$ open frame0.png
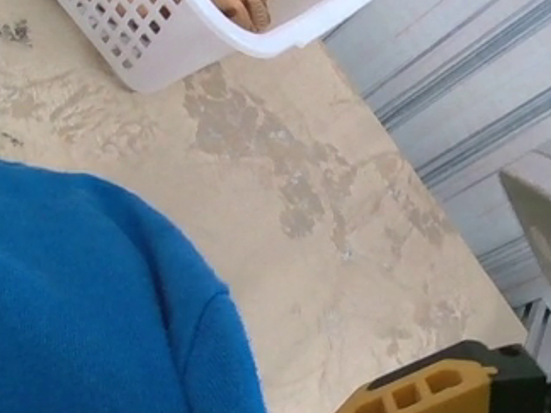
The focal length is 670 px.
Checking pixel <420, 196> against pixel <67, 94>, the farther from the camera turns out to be pixel <420, 196>.
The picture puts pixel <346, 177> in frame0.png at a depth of 55 cm.
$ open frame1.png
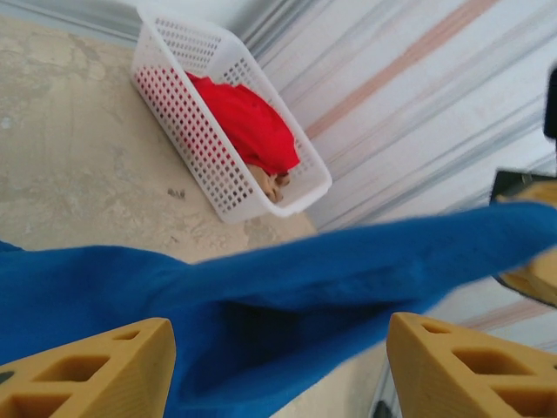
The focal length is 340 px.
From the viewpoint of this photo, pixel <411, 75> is 66 cm away.
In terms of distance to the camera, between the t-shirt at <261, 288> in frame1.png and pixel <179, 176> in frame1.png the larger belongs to pixel <179, 176> in frame1.png.
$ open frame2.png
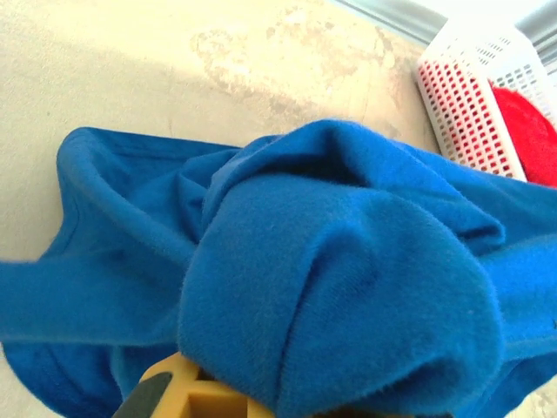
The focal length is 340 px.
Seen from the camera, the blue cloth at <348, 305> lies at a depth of 6 cm.
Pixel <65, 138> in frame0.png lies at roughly 37 cm from the camera.
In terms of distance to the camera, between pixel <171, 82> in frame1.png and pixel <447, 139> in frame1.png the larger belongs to pixel <447, 139> in frame1.png.
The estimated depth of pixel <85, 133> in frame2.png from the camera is 25 cm.
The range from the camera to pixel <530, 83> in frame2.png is 59 cm.
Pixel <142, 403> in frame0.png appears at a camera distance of 12 cm.
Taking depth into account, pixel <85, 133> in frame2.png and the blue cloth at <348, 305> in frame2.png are 25 cm apart.
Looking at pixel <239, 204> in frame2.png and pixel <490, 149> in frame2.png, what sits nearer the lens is pixel <239, 204> in frame2.png.
